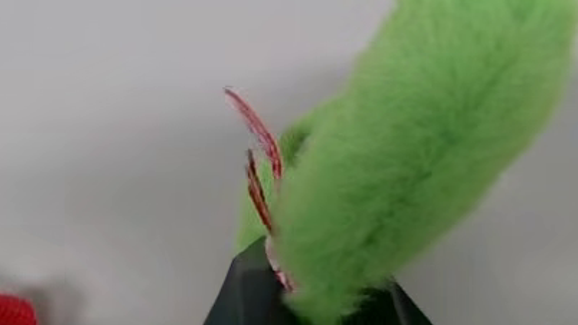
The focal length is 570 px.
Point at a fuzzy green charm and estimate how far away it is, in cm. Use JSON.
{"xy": [456, 83], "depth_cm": 6.0}
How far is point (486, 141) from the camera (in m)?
0.06
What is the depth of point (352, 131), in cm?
6.4
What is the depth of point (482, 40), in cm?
6.0
